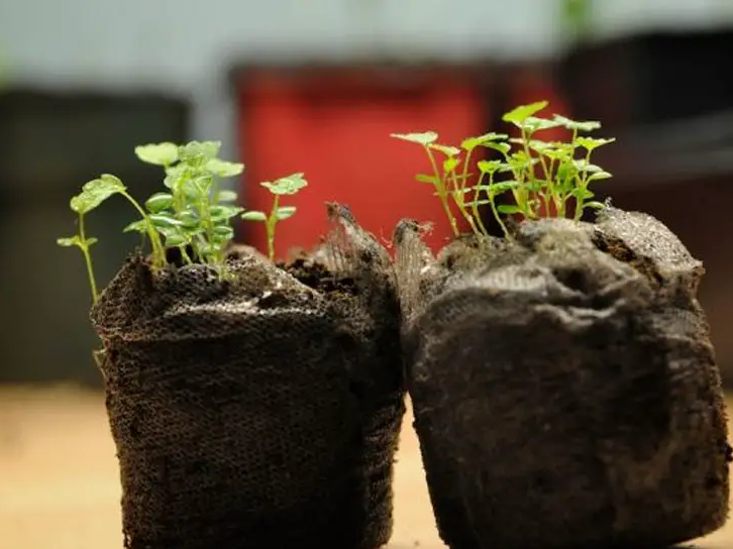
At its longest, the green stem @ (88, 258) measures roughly 1.3cm.
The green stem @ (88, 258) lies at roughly 23.8cm from the camera.
